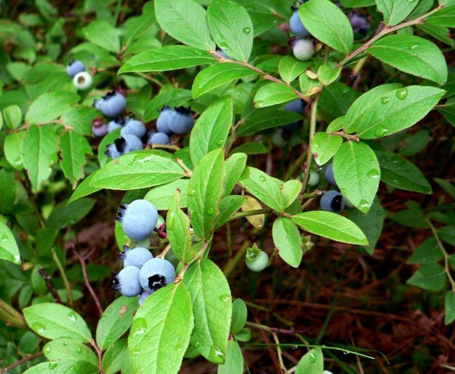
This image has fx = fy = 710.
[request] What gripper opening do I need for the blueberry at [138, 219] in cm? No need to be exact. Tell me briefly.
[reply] The blueberry at [138, 219]: about 1 cm.
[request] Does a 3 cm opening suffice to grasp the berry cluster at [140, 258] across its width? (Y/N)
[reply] Y
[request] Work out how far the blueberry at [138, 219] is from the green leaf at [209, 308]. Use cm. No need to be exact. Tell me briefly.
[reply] roughly 3 cm
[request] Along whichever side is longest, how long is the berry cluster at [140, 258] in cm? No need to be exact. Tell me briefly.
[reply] 3 cm end to end.
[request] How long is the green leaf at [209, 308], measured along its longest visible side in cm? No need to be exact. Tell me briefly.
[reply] Somewhere around 3 cm.
